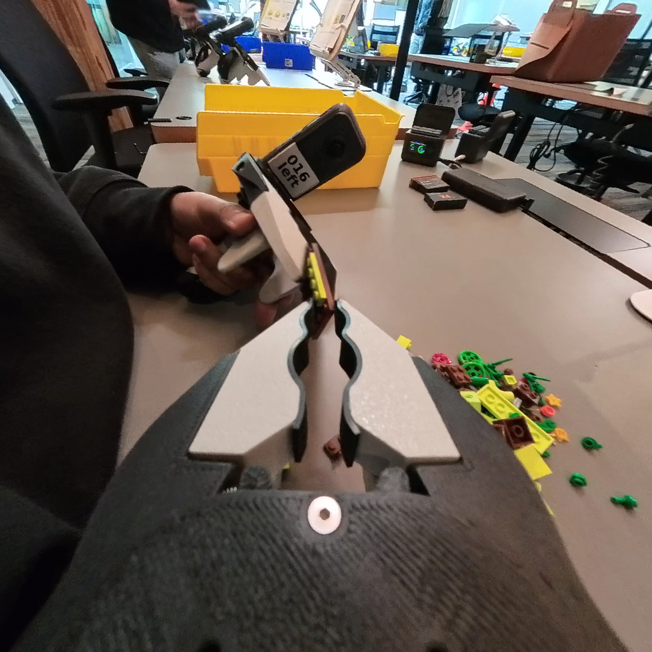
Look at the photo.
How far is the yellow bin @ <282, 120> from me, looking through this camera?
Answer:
35.7 centimetres
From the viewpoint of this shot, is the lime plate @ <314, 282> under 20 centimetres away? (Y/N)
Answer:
Y
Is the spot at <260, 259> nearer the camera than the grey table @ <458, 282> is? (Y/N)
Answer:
Y
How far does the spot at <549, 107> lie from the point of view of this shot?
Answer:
150.4 centimetres
